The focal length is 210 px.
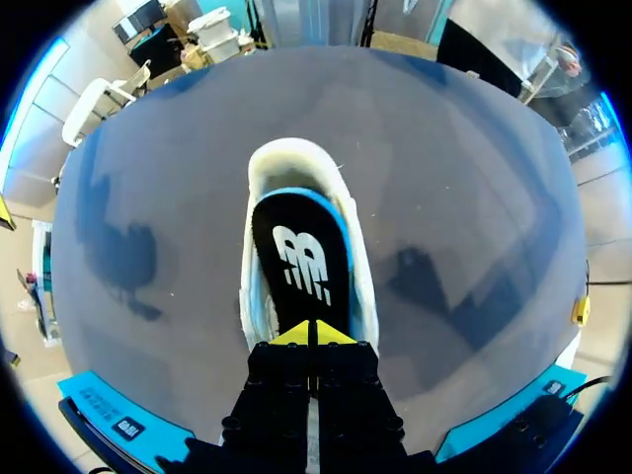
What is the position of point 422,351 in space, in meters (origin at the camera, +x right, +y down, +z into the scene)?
(0.121, 0.123, 0.189)

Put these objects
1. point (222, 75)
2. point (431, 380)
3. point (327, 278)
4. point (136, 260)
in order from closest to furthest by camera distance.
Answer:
point (327, 278) → point (431, 380) → point (136, 260) → point (222, 75)

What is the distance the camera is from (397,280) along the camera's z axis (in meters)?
0.20

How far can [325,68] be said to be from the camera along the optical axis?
0.766 feet

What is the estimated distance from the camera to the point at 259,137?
0.22 metres

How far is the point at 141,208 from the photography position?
0.22 m

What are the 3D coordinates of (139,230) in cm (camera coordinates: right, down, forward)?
(-24.5, -1.6, 21.8)

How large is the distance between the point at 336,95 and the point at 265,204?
0.712ft

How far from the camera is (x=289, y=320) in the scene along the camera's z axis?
0.14 m

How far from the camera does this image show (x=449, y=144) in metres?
0.21

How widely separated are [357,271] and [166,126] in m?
0.35

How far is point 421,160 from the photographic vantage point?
0.21 metres

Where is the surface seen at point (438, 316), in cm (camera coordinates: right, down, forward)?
(13.9, 8.3, 19.2)

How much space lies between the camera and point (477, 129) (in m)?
0.21

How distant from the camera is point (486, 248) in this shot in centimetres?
19.7

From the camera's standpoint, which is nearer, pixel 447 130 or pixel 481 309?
pixel 481 309

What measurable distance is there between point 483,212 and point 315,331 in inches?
10.04

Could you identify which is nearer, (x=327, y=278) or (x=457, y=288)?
(x=327, y=278)

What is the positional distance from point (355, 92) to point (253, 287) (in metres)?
0.27

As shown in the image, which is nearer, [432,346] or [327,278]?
[327,278]

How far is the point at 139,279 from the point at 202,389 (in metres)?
0.17

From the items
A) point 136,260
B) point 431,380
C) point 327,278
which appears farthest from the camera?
point 136,260

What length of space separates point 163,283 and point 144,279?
40 millimetres
